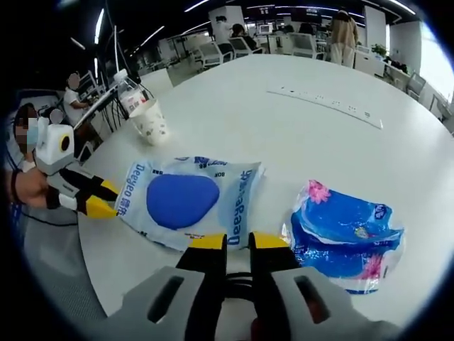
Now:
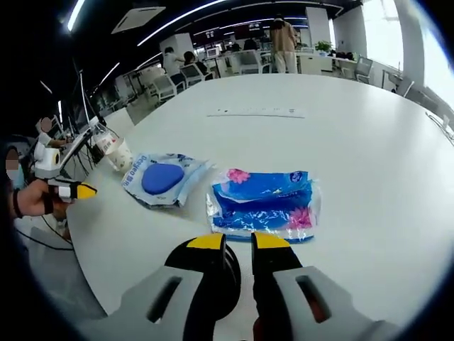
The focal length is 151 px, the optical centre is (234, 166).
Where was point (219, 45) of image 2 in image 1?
[271, 23]
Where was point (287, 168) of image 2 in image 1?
[370, 193]
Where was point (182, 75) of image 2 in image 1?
[230, 46]
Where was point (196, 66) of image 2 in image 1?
[244, 40]
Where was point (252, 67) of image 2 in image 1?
[306, 52]
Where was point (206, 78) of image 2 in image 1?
[254, 53]
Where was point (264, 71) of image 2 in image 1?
[317, 58]
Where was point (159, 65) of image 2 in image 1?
[206, 33]
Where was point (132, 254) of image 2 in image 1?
[144, 263]
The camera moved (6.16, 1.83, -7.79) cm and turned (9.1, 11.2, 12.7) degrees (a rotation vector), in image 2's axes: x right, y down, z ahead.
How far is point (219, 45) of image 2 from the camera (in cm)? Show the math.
In image 1: (271, 23)
Lens distortion: too large to triangulate
Estimated depth ≈ 263.1 cm
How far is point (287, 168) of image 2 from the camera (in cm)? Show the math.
In image 1: (370, 193)
Lens distortion: too large to triangulate
Estimated depth ≈ 23.1 cm
